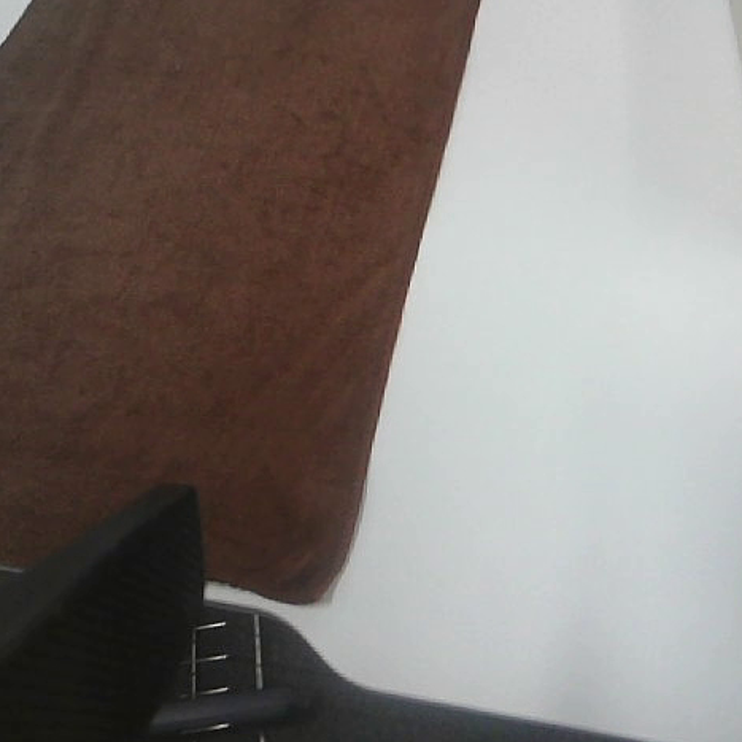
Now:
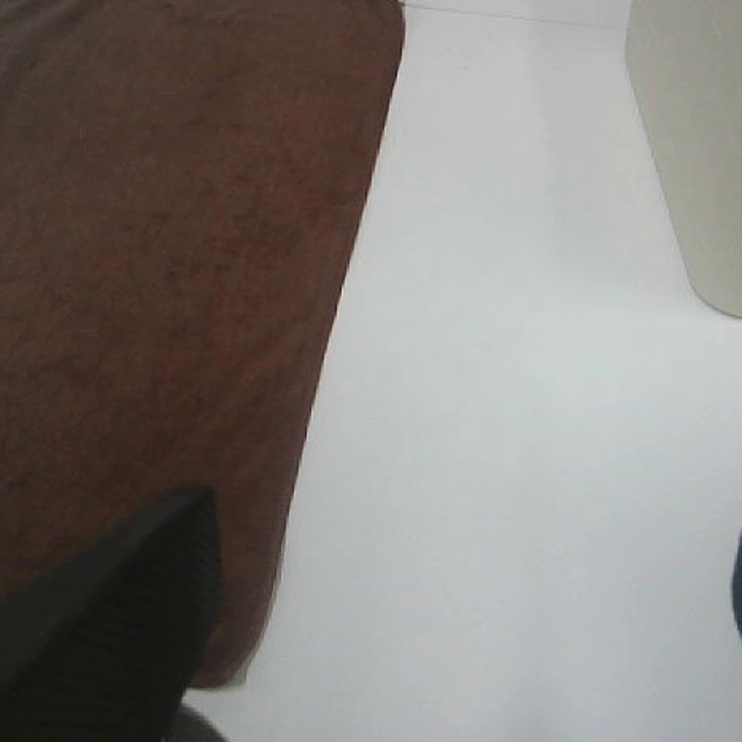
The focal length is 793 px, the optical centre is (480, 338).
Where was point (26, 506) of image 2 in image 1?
[142, 432]
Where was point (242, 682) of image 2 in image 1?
[329, 600]
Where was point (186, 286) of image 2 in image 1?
[277, 226]
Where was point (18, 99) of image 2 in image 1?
[116, 26]
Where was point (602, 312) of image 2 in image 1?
[679, 262]
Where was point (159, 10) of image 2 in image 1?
out of view
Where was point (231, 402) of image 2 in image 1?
[319, 343]
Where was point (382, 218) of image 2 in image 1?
[463, 157]
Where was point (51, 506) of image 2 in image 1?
[164, 433]
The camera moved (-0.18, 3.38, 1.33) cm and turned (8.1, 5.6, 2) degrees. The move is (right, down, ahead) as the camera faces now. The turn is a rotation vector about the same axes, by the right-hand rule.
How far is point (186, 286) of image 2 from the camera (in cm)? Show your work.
Same point in image 1: (277, 226)
Lens distortion: small
Corrected for the turn = (277, 226) rotated by (-8.1, -5.6, -2) degrees = (192, 346)
Disparity in y = 346 - 286 = 60 px
Pixels from centre = 346 - 338 = 8 px
Depth = (focal length · move down - pixels from centre · move ahead) / disparity = (793 · 3.38 - 8 · 1.33) / 60 = (2680.34 - 10.64) / 60 = 2669.7 / 60 = 44.5 cm
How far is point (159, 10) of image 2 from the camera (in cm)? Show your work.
Same point in image 1: out of view, so can't triangulate
Depth ≈ 62.4 cm
